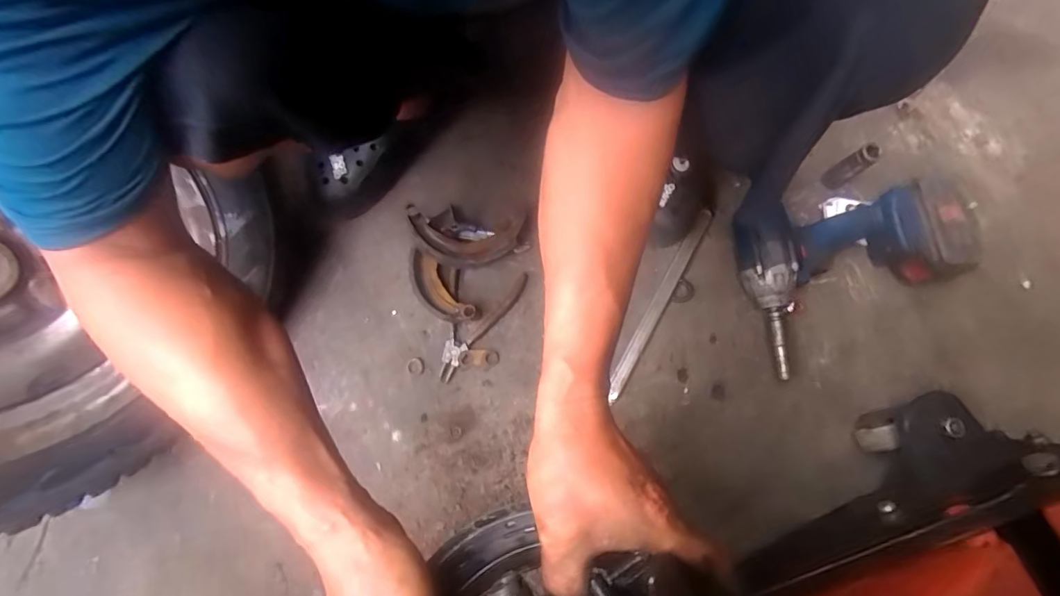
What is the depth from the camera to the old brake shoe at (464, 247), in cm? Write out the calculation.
Edges: (406, 213), (528, 224)
Physical size across the view ≈ 14.7 cm
Size in pixels = sqrt((528 - 406)^2 + (224 - 213)^2) = 122 px
Focal length ≈ 480 px
Distance = focal length * physical size / size in pixels = 480 * 14.7 / 122 = 57.8 cm
